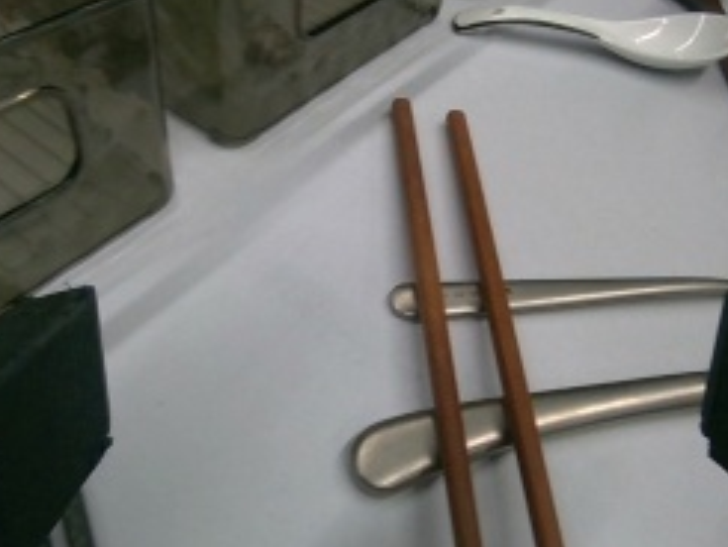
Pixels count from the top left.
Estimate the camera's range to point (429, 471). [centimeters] 16.6
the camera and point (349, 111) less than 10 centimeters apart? No.
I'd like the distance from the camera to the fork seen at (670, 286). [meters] 0.219
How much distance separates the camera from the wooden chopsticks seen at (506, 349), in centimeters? 18.5
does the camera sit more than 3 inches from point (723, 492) Yes.
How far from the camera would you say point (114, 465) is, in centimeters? 16.1
